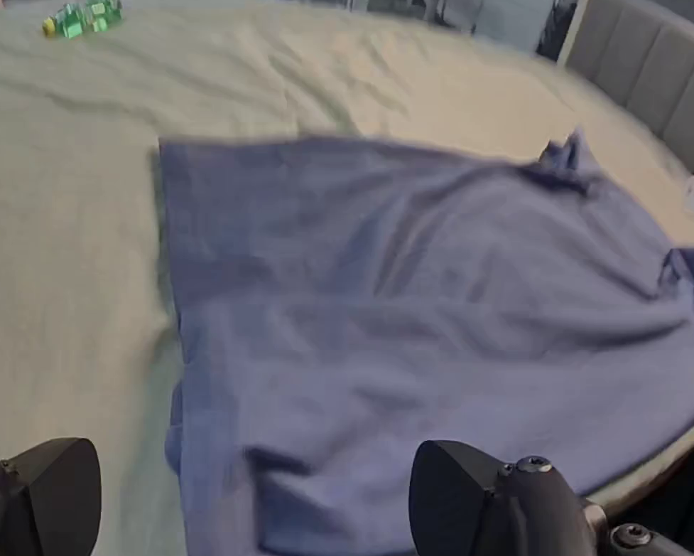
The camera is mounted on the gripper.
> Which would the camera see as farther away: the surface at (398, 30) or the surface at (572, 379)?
surface at (398, 30)
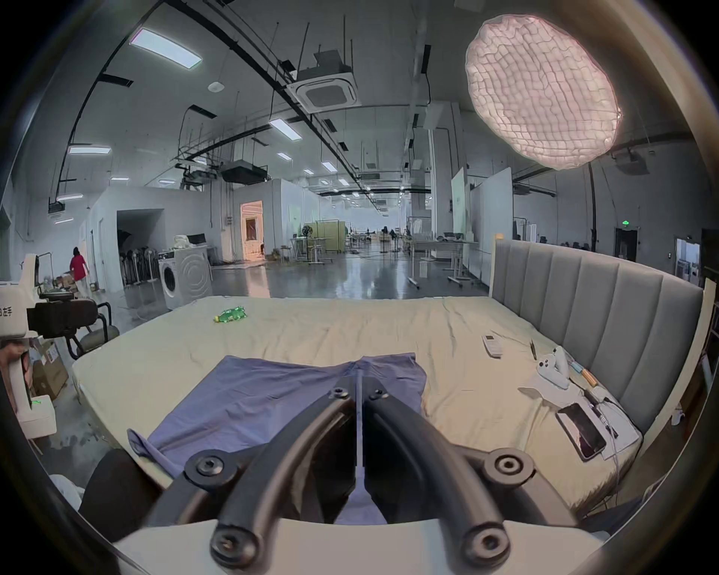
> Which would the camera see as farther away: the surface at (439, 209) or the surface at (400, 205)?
surface at (400, 205)
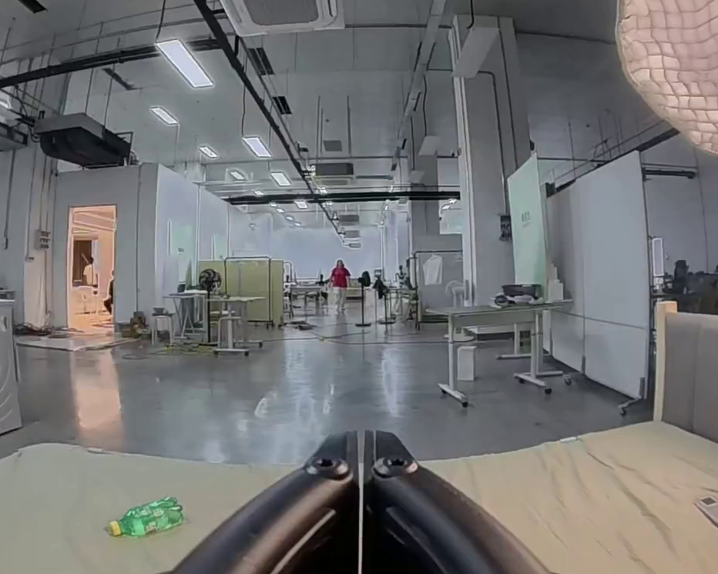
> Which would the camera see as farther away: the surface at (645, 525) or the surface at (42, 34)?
surface at (42, 34)
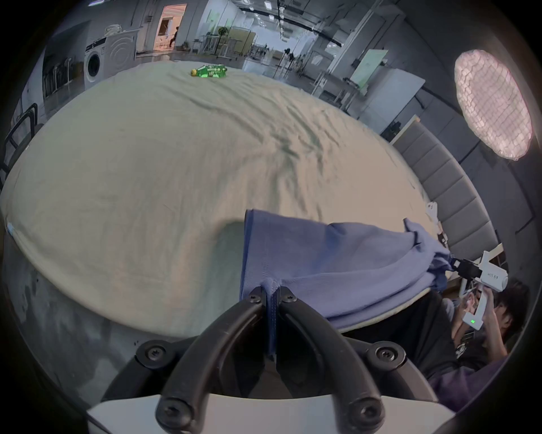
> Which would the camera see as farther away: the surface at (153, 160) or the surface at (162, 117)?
surface at (162, 117)
